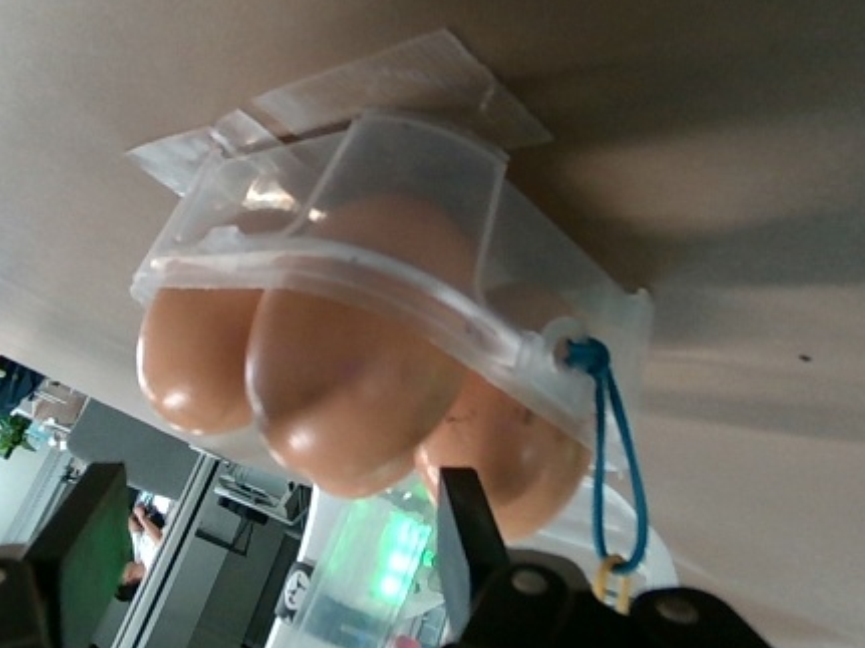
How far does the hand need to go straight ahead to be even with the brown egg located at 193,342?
0.2 inches
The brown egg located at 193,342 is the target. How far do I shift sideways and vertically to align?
left by 0.8 inches, up by 1.3 inches
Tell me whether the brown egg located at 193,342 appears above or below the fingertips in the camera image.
above
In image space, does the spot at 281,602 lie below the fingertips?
yes
